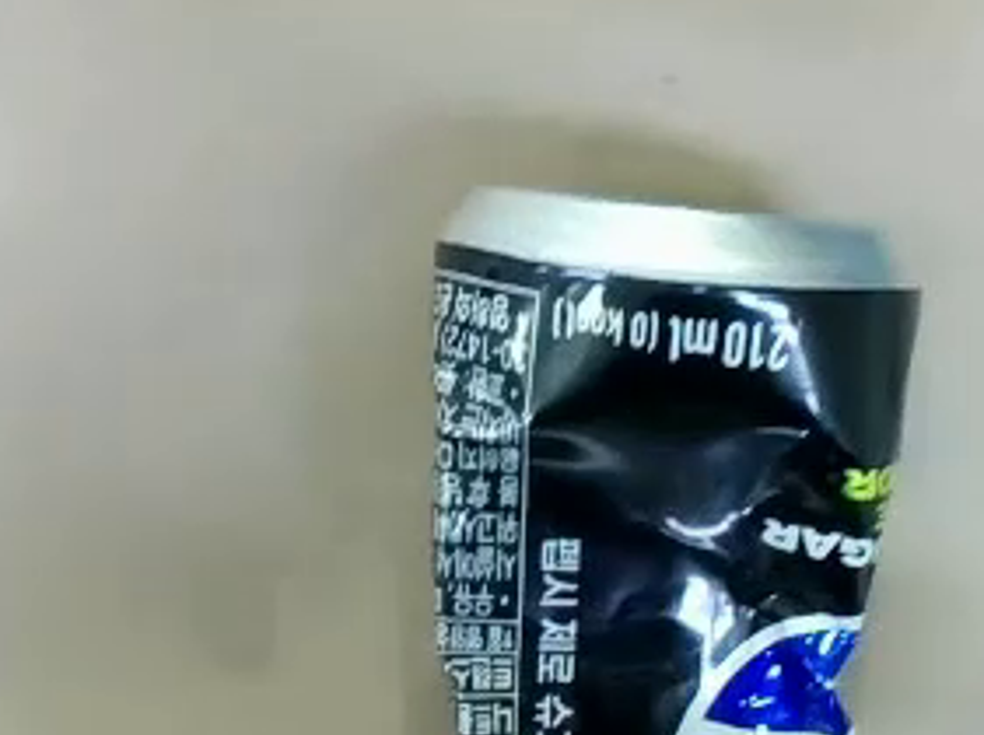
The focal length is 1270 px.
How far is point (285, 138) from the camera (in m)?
0.145
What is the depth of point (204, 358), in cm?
15.0
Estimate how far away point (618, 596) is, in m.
0.119
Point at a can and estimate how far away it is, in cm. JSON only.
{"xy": [670, 386], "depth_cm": 11.5}
